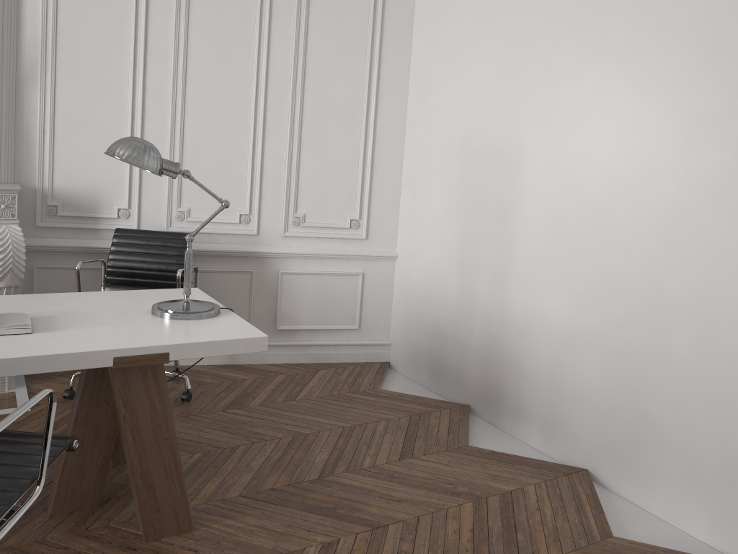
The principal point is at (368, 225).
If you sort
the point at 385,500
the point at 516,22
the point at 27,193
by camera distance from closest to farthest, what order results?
the point at 385,500 < the point at 516,22 < the point at 27,193

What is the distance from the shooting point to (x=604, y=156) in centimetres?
306

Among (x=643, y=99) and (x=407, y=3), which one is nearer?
(x=643, y=99)

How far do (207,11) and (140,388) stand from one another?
8.76 feet

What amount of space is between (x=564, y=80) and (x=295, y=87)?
179 cm

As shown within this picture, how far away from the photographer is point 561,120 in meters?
3.29

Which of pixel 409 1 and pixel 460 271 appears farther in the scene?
pixel 409 1

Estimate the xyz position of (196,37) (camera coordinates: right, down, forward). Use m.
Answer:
(-1.10, -1.19, 4.05)

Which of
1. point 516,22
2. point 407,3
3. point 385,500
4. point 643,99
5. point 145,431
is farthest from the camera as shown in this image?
point 407,3

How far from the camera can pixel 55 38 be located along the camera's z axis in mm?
3823

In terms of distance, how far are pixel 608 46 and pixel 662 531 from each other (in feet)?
7.14

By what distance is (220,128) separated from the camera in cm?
415

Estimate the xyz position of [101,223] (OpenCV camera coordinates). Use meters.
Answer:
(-1.68, -0.01, 4.01)

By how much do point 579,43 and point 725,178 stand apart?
40.6 inches

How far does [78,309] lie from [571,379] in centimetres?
232

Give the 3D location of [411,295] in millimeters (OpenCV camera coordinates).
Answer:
(292, 485, 4405)

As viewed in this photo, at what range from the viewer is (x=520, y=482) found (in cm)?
293

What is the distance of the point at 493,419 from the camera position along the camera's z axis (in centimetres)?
369

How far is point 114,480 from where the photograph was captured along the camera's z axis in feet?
8.86

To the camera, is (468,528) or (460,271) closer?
(468,528)

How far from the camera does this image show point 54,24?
12.5ft

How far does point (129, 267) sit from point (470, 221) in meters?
2.06

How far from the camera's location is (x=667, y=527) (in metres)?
2.72
